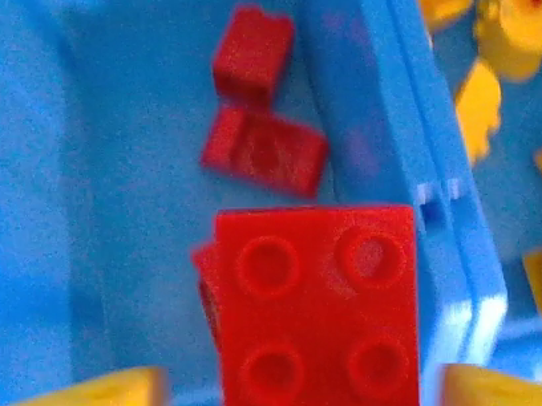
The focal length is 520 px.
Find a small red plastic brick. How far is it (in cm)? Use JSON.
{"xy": [251, 59], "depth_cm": 26.3}
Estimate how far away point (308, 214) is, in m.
0.08
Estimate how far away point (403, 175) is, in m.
0.17
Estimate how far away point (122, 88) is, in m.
0.28
